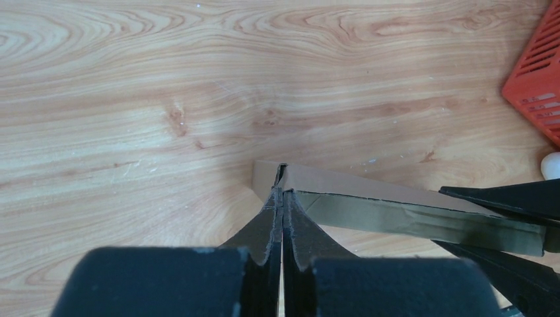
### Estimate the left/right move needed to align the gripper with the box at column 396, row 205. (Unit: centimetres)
Right by 7.0 centimetres

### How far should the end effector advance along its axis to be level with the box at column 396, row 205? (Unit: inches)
0.4 inches

